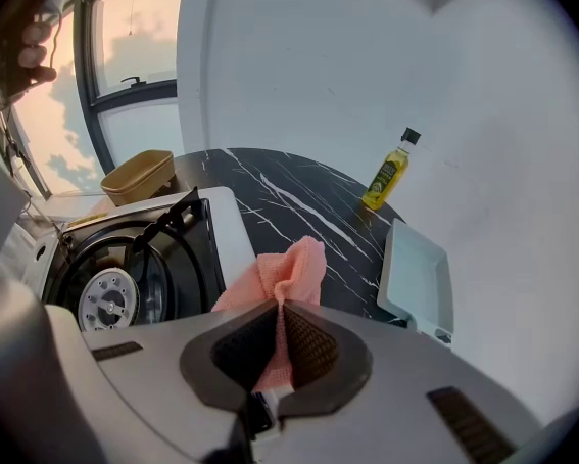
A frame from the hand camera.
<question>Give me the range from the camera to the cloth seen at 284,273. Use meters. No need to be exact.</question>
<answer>approximately 0.12m</answer>
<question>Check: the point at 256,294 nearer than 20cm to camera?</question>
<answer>yes</answer>
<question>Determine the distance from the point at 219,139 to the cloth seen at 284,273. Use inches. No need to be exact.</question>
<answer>approximately 31in</answer>
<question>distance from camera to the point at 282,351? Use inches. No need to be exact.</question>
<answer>approximately 4in</answer>
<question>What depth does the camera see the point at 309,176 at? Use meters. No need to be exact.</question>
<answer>approximately 0.42m</answer>
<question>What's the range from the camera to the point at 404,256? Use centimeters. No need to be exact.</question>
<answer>approximately 28cm</answer>
